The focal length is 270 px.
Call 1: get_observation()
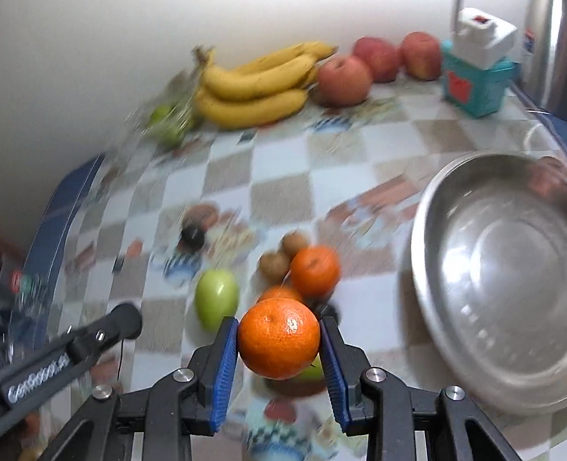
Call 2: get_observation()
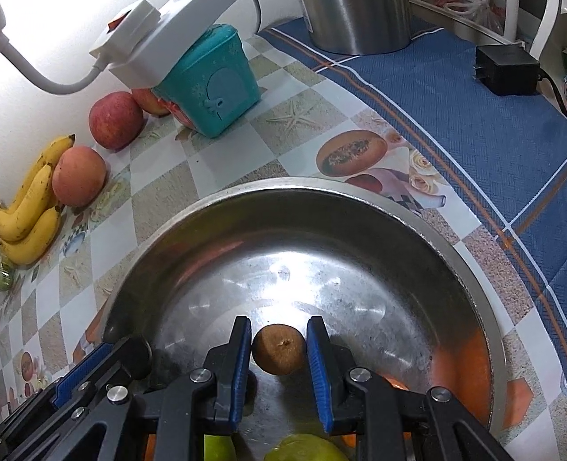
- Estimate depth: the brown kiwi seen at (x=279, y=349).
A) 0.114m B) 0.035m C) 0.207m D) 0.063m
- A)
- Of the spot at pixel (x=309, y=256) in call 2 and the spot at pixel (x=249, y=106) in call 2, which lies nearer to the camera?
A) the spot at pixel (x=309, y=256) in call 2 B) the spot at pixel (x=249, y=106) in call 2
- A)
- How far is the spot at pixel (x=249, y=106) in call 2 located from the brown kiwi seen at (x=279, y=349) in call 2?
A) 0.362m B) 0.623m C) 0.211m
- C)
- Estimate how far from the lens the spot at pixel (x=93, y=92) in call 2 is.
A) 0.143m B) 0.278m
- B)
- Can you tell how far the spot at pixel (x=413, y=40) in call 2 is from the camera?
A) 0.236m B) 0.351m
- A)
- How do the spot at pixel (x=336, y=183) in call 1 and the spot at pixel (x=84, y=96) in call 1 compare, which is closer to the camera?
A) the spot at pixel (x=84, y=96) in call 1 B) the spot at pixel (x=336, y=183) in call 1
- B)
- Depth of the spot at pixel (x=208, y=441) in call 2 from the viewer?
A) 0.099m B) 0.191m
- A)
